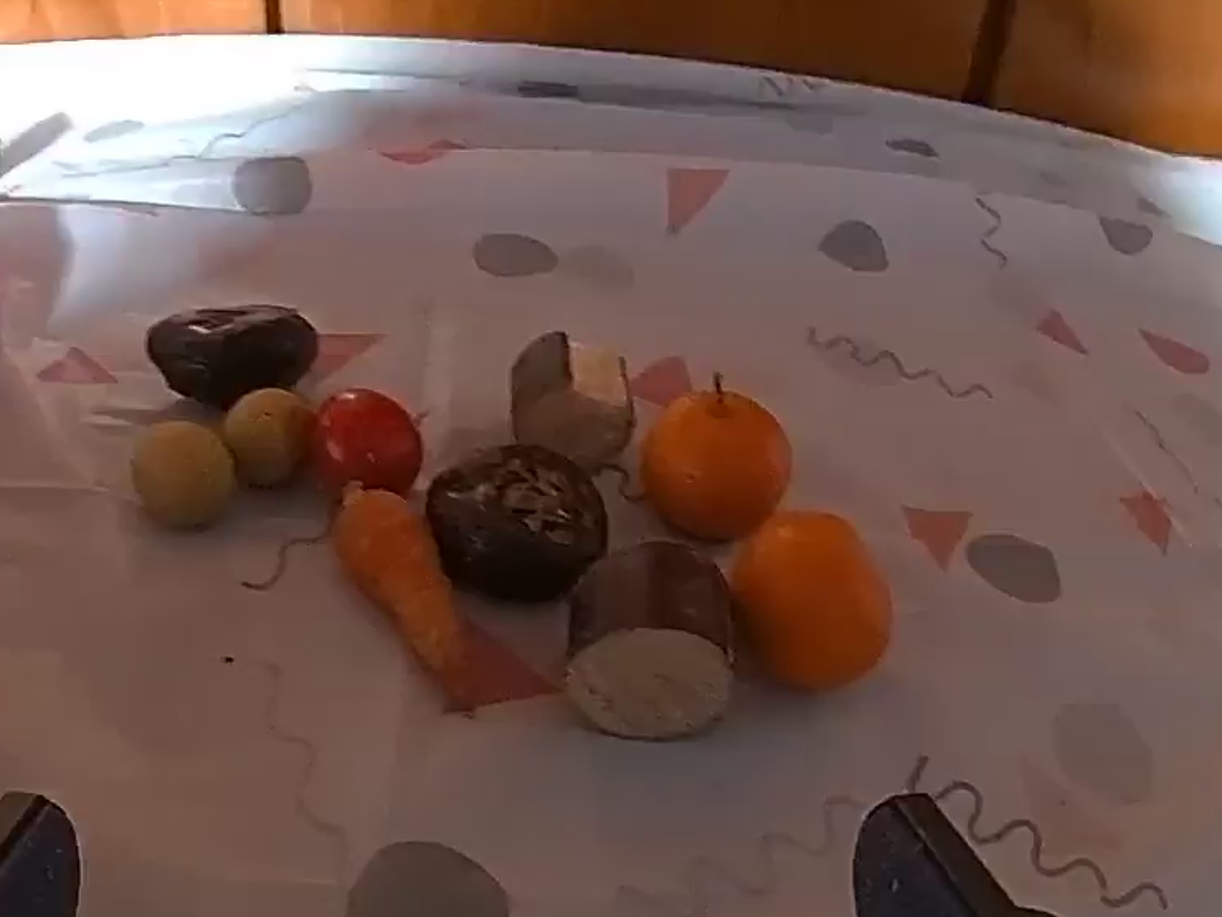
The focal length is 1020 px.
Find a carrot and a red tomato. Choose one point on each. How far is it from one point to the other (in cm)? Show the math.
Carrot: pixel (380, 534), depth ≈ 23.3 cm
Red tomato: pixel (362, 437), depth ≈ 25.5 cm
Offset across the image ≈ 2.5 cm
Depth offset = 25.5 - 23.3 = 2.2 cm
Distance = √(offset across the image² + depth offset²) = √(2.5² + 2.2²) = 3.3 cm
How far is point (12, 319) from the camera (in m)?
0.320
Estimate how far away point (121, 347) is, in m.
0.312
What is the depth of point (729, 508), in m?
0.248
